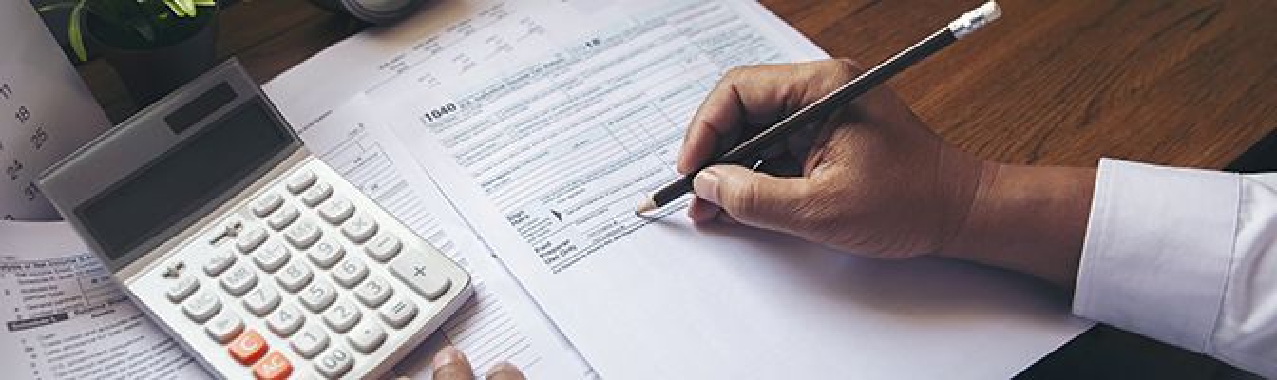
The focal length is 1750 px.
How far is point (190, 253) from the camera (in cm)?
86.8
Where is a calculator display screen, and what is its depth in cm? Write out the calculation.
Location: (183, 179)
Endpoints: (94, 236), (278, 122)
Span in pixels = √((278 − 94)² + (236 − 122)²) = 216 px
Physical span ≈ 11.0 cm
Distance from the camera = focal length × physical span ÷ span in pixels = 1750 × 11.0 ÷ 216 = 89.1 cm
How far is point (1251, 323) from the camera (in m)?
0.87
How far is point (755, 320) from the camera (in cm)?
86.9
